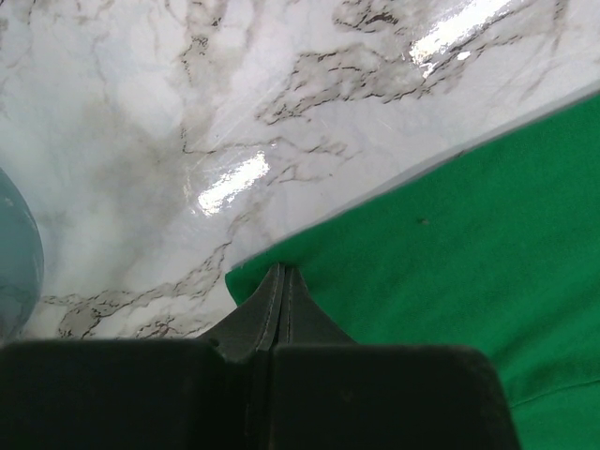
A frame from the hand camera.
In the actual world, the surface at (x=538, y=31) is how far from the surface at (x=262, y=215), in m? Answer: Roughly 0.113 metres
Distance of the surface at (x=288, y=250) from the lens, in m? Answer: Roughly 0.151 metres
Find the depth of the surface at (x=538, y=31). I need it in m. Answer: Roughly 0.118 metres
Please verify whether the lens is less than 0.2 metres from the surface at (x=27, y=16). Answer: Yes
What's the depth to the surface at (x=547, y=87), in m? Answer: Roughly 0.123 metres
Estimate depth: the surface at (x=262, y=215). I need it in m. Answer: Roughly 0.147 metres
